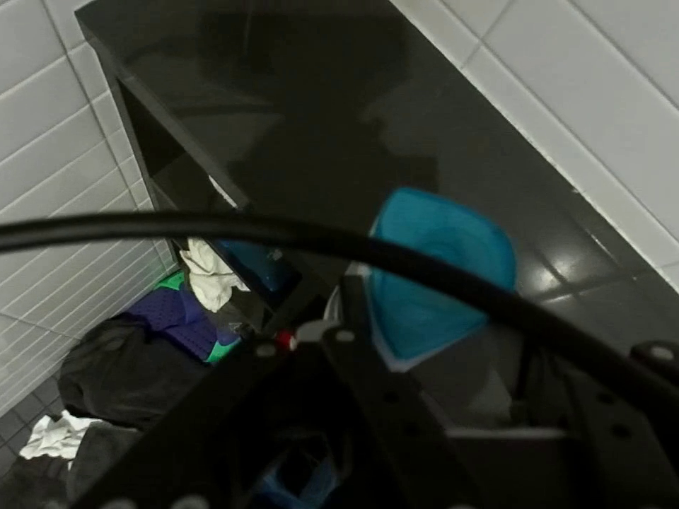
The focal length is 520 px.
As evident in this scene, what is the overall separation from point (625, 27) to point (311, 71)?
0.218m

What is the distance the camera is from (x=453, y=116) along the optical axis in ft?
1.398

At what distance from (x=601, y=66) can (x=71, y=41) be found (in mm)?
386

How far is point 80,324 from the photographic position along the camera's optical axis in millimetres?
1025

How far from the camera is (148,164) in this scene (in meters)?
0.623

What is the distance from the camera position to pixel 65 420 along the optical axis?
3.801ft

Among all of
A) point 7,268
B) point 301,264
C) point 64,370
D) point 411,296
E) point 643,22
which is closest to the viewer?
point 411,296

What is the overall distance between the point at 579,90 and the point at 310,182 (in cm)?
20.1

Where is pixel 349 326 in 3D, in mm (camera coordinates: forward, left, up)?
(130, -2, -18)

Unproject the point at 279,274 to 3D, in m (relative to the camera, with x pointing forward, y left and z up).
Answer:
(0.608, 0.071, -0.024)

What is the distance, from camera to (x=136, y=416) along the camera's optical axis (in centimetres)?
115.7

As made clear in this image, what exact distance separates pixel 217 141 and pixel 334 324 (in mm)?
282

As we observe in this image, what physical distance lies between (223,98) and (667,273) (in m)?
0.377

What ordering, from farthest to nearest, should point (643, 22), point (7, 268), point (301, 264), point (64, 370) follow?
point (64, 370), point (7, 268), point (301, 264), point (643, 22)

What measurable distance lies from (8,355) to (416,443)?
0.965 metres

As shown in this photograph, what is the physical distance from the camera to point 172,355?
4.042 ft

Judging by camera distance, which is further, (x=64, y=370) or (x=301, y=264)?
(x=64, y=370)

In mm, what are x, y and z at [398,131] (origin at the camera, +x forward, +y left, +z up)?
(414, -47, 98)

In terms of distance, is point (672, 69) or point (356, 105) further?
point (356, 105)

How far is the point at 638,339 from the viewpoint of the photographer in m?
0.409

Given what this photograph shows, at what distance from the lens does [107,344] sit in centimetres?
116.5

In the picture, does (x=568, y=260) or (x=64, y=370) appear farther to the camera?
(x=64, y=370)

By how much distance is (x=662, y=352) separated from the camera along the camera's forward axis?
0.388 ft
